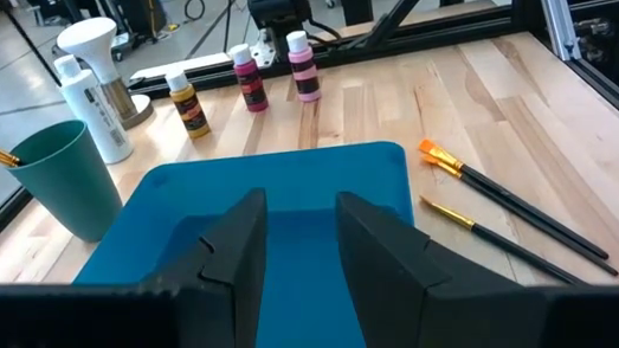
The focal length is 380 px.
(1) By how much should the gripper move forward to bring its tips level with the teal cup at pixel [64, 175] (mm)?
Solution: Around 238 mm to go.
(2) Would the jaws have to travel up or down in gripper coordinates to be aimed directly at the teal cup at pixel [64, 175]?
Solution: Move the gripper down.
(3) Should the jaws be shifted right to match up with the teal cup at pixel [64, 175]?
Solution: no
